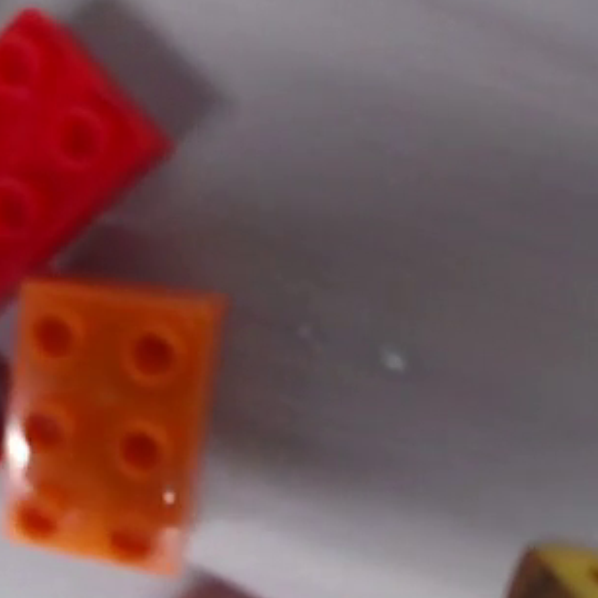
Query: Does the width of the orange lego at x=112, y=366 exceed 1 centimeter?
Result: Yes
